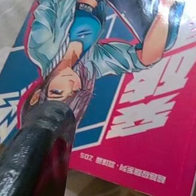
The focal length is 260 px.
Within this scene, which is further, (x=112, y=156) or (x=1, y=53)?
(x=1, y=53)

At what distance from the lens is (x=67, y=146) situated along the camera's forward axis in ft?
0.293

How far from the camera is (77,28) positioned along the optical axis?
17.5cm

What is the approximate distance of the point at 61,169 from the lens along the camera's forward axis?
0.081 meters

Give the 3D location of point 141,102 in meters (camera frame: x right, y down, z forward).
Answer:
(0.021, 0.002, 0.125)

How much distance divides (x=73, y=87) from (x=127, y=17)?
5.2 cm

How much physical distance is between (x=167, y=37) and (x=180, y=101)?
38mm

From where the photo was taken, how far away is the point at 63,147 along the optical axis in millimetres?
84

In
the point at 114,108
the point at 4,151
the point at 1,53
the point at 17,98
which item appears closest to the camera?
the point at 4,151

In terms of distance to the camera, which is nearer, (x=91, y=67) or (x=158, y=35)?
(x=158, y=35)

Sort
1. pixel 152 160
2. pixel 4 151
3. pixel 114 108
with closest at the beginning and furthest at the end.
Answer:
pixel 4 151 < pixel 152 160 < pixel 114 108

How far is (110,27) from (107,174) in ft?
0.287

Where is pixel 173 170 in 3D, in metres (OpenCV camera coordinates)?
(0.031, 0.031, 0.104)

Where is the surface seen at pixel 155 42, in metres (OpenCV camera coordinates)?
(0.030, -0.029, 0.133)

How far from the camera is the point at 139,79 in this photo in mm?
130

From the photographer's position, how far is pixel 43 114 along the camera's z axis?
0.281 feet

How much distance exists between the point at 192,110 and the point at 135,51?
0.049 m

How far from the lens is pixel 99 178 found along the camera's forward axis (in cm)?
13.7

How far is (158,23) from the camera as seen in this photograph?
13.7 centimetres

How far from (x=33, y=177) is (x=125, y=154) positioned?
0.066 meters

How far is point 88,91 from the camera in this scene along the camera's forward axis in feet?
0.487

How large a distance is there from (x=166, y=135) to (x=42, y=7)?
0.475 feet

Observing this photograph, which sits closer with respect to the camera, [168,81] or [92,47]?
[168,81]
